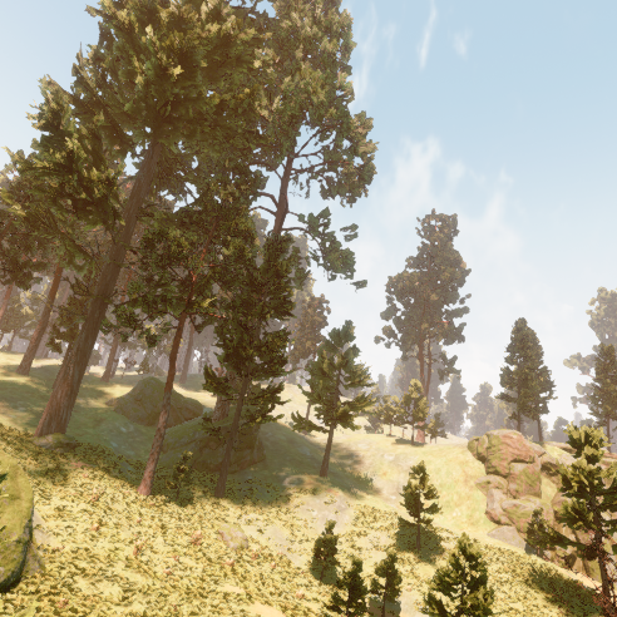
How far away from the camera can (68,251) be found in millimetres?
38080

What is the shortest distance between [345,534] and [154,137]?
38.3m

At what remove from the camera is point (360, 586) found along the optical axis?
59.9 ft

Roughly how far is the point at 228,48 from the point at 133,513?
4064cm

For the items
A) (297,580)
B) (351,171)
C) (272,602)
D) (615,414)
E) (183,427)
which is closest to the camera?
(272,602)

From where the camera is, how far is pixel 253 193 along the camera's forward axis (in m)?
39.6

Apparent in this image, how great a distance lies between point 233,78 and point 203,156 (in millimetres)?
10854

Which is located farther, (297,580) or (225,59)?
(225,59)

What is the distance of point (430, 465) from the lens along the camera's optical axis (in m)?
45.2

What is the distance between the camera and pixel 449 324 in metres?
72.1

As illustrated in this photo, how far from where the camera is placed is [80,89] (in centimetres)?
4076

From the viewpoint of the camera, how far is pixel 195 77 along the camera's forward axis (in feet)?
115

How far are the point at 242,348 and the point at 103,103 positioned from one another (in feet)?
79.5

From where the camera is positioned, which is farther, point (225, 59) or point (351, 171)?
point (351, 171)

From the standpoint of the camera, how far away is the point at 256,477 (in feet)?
122

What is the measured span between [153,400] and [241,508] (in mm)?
18955

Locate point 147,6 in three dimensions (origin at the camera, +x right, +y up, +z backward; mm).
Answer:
(-13930, 25814, -35682)

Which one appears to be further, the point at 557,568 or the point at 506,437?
the point at 506,437

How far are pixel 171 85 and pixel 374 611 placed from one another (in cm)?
4167

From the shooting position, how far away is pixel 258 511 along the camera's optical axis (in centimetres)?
3020

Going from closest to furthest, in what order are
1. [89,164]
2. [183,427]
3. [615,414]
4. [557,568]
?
[557,568]
[89,164]
[183,427]
[615,414]

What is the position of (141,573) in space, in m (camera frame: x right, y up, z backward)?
(-7.52, -11.92, -17.15)

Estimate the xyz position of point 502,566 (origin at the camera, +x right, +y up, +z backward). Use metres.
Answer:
(13.92, -18.62, -28.27)
